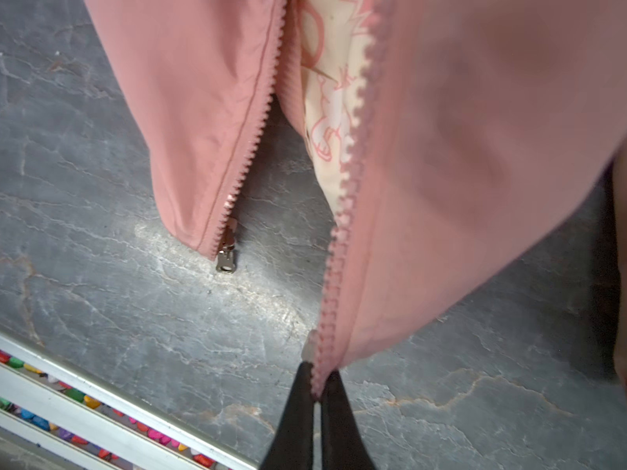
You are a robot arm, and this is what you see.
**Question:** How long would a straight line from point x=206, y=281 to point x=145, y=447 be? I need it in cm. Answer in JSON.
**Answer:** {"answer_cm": 12.5}

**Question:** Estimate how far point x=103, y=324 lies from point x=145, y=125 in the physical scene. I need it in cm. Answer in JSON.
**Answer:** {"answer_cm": 13.9}

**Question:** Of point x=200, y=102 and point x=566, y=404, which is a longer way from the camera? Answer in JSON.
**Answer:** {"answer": "point x=566, y=404"}

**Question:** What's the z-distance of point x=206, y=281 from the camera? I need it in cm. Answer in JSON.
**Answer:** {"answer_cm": 17.9}

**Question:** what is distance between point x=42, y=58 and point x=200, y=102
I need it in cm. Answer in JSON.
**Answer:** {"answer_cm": 13.1}

